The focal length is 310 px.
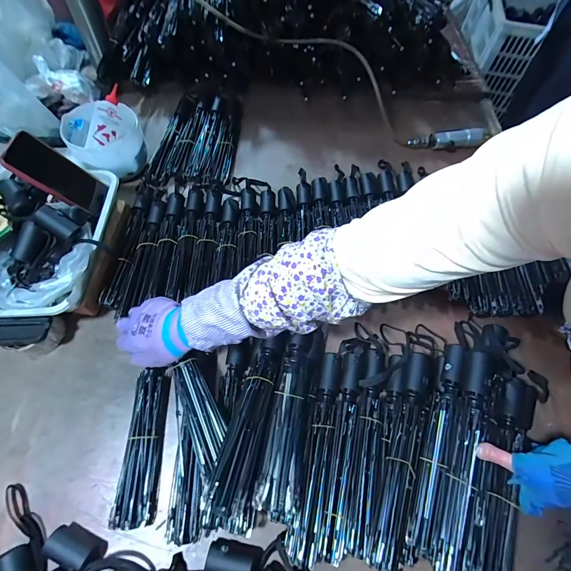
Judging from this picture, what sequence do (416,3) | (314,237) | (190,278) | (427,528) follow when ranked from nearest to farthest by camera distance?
(314,237) → (427,528) → (190,278) → (416,3)

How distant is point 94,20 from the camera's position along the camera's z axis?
76.1 centimetres

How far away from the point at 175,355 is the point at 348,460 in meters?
0.284

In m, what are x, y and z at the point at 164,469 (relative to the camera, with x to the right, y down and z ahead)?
(-0.179, 0.272, 0.462)

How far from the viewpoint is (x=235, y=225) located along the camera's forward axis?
2.086ft

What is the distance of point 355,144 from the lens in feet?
2.748

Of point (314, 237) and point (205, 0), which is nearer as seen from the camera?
point (314, 237)

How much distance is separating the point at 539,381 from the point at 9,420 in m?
0.844

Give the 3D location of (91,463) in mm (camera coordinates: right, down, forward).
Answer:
(-286, 263, 462)

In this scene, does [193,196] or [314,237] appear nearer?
[314,237]

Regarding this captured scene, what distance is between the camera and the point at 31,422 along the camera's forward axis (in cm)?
48.3

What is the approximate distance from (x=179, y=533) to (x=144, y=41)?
3.367ft

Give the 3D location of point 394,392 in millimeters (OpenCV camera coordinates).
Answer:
(169, 166, 486)

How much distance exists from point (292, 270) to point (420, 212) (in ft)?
0.432

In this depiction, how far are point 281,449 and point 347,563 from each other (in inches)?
6.57

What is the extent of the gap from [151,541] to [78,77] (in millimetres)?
1007

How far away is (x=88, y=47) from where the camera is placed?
2.659 feet

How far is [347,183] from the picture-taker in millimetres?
685

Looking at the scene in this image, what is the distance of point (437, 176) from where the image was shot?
0.263m

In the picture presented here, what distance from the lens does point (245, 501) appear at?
384 millimetres

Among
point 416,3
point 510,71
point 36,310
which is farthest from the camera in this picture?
point 510,71

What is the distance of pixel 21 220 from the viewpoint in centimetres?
49.4

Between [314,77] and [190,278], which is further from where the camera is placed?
[314,77]
